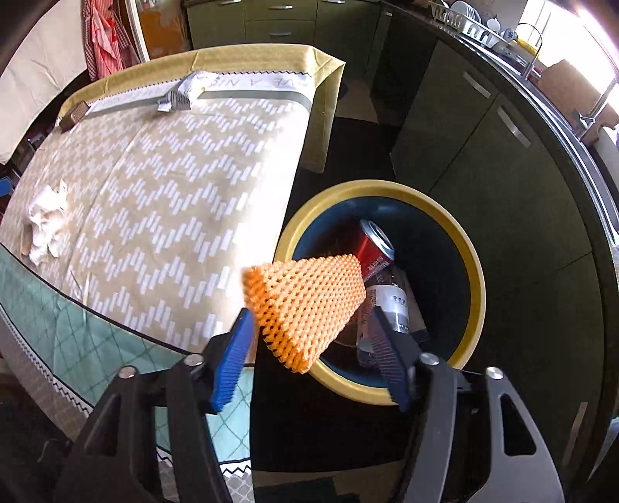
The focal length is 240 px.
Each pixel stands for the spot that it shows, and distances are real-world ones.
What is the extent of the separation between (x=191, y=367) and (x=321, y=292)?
0.433ft

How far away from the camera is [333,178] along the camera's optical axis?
3.388 feet

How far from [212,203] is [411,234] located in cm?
23.5

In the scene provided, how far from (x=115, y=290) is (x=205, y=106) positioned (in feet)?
0.745

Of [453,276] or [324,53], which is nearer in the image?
[453,276]

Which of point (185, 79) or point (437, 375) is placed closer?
point (437, 375)

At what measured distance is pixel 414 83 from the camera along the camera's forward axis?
0.709 metres

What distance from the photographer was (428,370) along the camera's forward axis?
0.066m

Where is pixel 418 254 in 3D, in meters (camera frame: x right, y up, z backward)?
(0.148, 0.001, -0.293)

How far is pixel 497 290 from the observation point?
1.305 feet

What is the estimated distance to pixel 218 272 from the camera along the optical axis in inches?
6.18

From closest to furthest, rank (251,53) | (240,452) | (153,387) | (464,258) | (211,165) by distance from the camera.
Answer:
(153,387), (240,452), (211,165), (464,258), (251,53)

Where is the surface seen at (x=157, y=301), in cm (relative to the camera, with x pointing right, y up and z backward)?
(-10.8, -3.3, -14.6)

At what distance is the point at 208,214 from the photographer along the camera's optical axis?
0.568ft

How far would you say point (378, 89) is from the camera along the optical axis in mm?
1146

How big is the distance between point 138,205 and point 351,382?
24.2 cm

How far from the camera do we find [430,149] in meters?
0.688

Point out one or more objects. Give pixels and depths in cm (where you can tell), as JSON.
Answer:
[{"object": "yellow-rimmed bin", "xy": [476, 270], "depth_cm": 22.1}, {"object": "orange foam net", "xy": [306, 301]}, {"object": "silver bottle", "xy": [394, 305], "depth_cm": 25.6}, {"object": "red can", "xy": [375, 243], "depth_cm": 25.6}]
